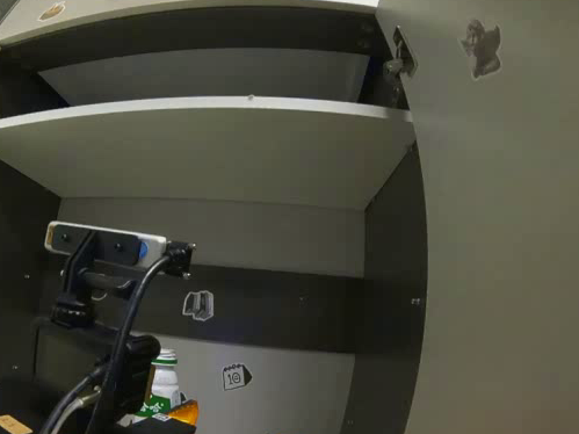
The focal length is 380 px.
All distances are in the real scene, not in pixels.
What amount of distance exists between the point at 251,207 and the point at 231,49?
248mm

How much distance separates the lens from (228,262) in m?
0.49

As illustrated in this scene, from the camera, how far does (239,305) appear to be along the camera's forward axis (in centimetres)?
47.7

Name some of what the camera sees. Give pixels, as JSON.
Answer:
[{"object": "bottle", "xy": [161, 375]}]

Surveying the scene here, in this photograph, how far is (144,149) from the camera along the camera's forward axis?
380mm

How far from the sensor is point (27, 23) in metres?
0.34

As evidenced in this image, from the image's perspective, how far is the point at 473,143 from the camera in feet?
0.65

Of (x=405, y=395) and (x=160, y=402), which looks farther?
(x=160, y=402)

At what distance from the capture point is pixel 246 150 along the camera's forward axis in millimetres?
385

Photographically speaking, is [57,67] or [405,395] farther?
[57,67]

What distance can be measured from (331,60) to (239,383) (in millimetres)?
493

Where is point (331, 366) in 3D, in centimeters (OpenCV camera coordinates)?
(6.6, 21.7, 45.7)

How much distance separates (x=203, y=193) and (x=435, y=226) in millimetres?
343

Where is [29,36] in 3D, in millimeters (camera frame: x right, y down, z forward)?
(-291, -285, 336)

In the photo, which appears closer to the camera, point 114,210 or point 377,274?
point 377,274

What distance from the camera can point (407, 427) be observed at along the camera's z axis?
8.31 inches

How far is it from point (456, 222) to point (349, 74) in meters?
0.34

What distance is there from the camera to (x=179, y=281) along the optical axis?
18.99 inches
